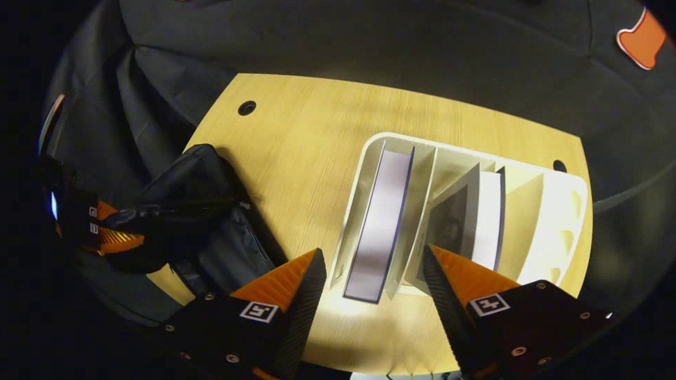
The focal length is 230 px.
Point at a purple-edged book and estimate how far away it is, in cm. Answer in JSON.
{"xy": [381, 224], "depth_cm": 19.6}
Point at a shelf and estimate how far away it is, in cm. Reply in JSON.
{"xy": [545, 234], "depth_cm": 21.8}
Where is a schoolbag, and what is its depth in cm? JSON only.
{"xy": [197, 207], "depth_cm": 34.0}
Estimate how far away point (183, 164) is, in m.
0.395
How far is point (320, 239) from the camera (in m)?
0.382
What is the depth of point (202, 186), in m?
0.369
